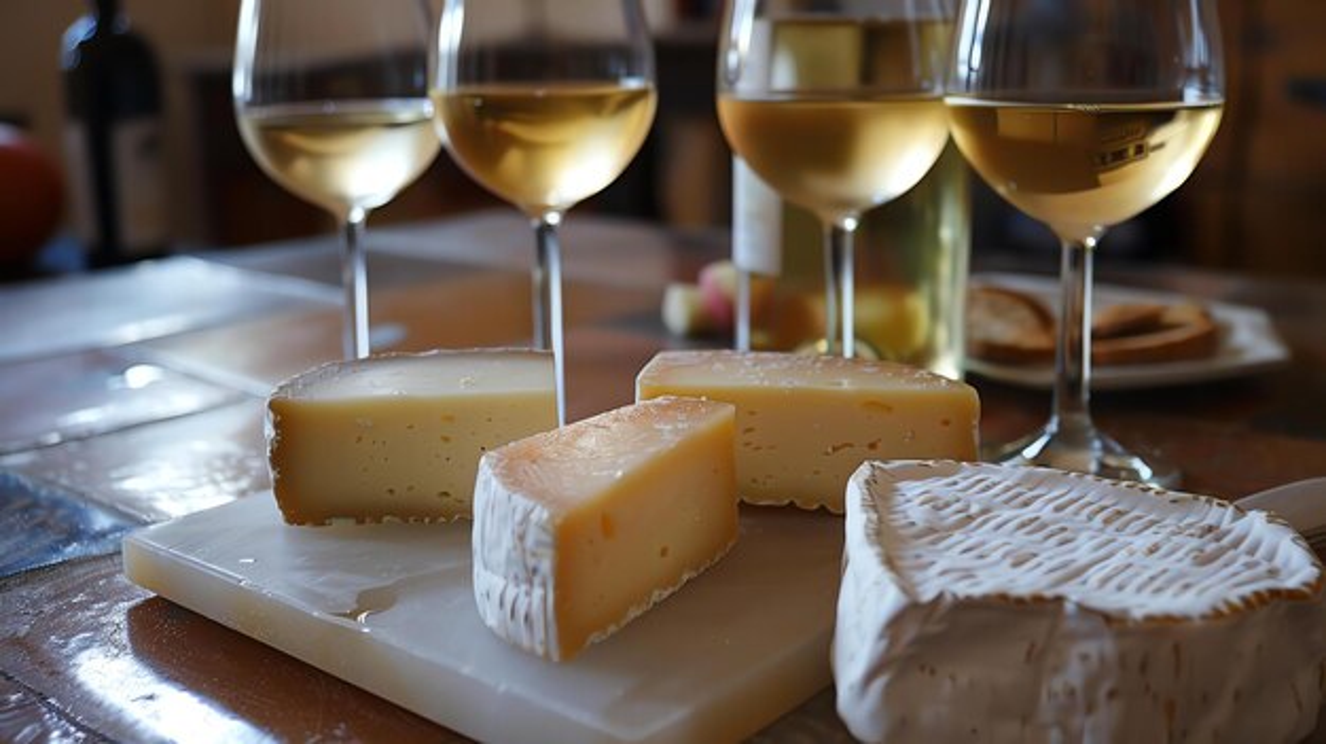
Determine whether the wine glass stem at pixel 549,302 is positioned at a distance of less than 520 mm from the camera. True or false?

False

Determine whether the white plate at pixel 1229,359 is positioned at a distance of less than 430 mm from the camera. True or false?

False

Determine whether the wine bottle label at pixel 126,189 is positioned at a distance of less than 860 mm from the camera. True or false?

False

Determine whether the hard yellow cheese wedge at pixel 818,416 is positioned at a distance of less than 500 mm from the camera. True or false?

False

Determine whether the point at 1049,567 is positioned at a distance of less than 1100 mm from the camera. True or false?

True

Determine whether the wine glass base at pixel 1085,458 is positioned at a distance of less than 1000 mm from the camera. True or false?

True

